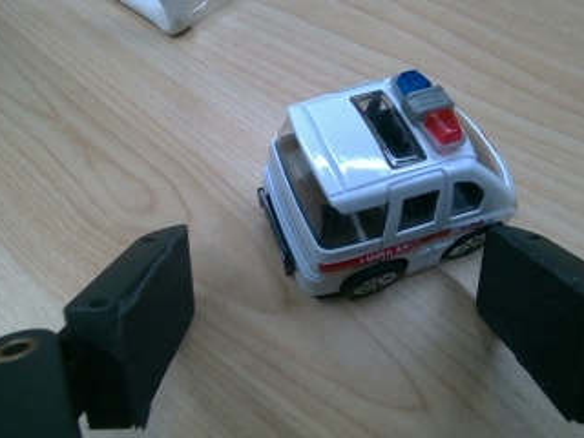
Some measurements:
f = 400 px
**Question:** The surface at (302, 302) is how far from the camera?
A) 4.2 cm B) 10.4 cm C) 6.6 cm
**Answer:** B

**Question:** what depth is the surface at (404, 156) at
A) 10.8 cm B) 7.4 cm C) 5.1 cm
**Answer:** B

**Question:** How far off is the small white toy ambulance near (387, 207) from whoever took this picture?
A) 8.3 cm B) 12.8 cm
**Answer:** A

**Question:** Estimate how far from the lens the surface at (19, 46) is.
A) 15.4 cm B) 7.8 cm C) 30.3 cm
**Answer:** A

